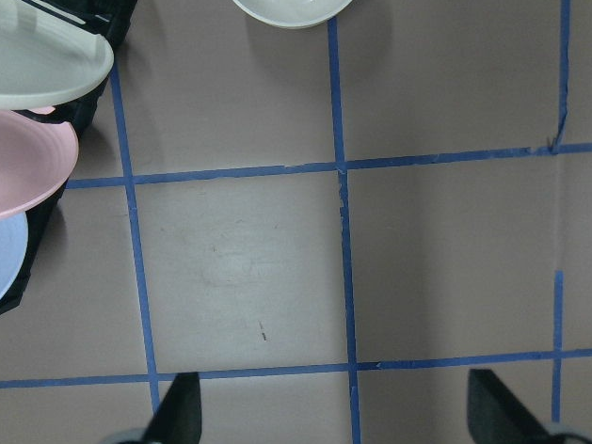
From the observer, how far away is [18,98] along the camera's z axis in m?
0.334

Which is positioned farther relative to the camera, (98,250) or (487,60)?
(98,250)

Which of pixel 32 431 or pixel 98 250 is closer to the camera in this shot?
pixel 98 250

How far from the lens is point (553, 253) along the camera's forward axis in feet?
1.616

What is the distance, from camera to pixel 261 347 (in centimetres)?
51.9

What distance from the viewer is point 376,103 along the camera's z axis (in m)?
0.473

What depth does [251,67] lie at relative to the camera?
0.471m

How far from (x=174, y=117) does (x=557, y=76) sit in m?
0.415

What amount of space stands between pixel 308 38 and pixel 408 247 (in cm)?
25.5

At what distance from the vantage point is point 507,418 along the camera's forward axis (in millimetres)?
116

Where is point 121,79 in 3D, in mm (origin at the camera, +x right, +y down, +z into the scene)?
(-190, -155, 477)

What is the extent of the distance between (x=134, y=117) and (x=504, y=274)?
1.482 ft

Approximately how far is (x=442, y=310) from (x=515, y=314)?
0.275ft

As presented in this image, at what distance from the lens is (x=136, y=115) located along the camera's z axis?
48.2cm

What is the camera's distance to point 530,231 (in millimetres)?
489

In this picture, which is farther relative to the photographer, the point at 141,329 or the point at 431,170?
the point at 141,329

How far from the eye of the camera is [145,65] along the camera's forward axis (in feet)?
1.554

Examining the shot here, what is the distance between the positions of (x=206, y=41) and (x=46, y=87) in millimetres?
173

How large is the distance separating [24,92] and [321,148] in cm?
28.0

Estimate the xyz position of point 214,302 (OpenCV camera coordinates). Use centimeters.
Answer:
(-9.6, 9.4, 51.2)

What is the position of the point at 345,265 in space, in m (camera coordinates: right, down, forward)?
(0.057, 0.050, 0.501)
